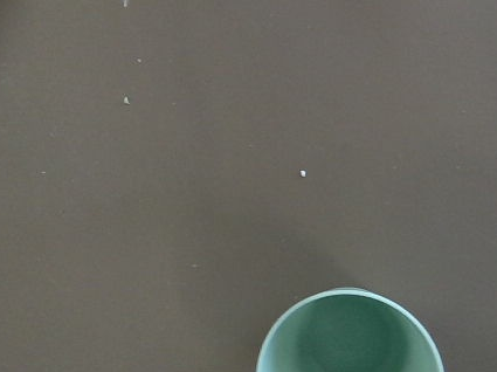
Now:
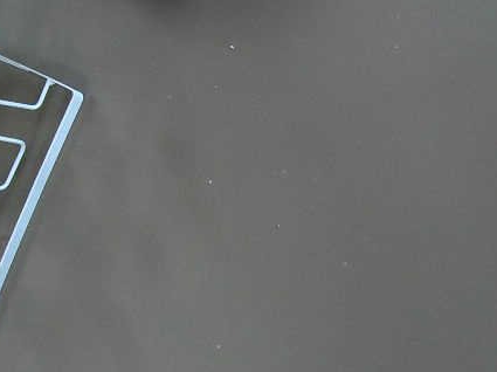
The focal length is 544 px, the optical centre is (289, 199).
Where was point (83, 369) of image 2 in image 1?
out of view
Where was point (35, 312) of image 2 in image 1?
out of view
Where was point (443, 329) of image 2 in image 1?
out of view
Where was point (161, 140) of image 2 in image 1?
out of view
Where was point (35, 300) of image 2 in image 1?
out of view
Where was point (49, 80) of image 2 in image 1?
out of view
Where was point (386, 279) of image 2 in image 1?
out of view
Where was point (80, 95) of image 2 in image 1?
out of view
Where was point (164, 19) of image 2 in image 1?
out of view
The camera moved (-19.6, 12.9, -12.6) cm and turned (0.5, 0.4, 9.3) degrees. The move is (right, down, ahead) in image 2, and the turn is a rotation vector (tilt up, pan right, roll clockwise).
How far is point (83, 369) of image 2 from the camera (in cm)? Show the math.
Same point in image 1: out of view, so can't triangulate
Estimated depth ~ 44.2 cm
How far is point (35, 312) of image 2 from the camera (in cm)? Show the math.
Same point in image 1: out of view, so can't triangulate
Estimated depth ~ 44.8 cm
